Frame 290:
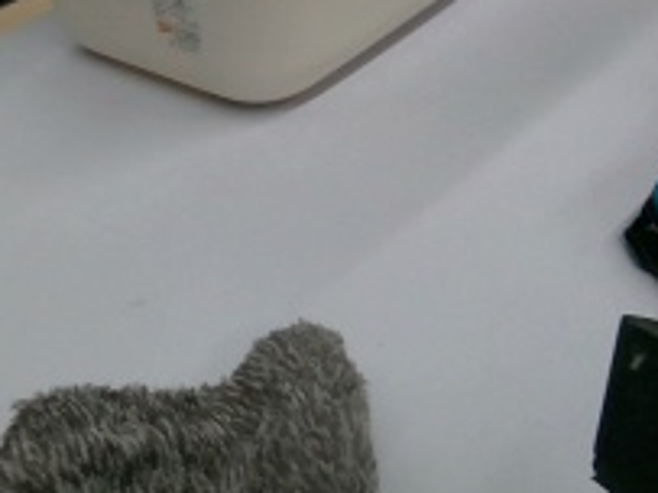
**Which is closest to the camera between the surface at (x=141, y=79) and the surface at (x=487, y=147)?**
The surface at (x=487, y=147)

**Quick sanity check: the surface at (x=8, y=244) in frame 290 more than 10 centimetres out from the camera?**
Yes

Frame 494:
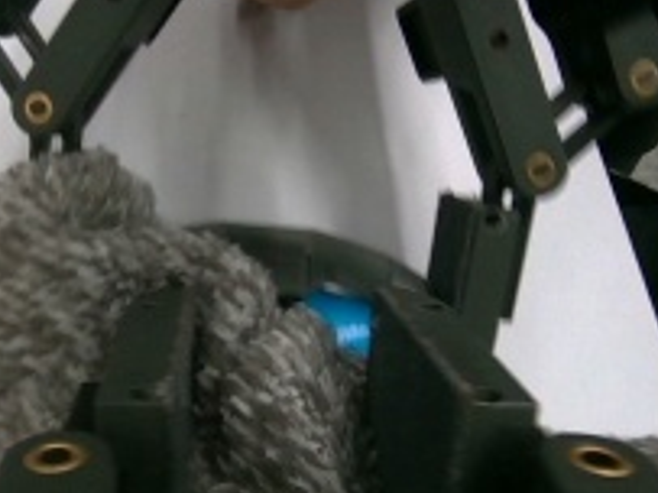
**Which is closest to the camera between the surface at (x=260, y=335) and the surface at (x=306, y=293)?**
The surface at (x=260, y=335)

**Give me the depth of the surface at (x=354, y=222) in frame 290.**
25.8 centimetres

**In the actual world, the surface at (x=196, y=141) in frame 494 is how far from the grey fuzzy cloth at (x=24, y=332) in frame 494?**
10.3 centimetres

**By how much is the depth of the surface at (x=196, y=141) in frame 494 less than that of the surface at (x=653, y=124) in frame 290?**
10.2 centimetres

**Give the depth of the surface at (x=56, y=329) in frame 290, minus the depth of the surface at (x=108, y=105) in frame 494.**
3.7 centimetres

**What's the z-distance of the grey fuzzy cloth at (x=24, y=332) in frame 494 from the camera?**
9.3 centimetres

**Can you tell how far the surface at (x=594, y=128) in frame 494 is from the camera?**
13.6 centimetres

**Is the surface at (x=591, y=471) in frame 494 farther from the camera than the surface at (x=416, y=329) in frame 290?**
No

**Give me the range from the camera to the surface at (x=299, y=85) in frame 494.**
20.4 centimetres

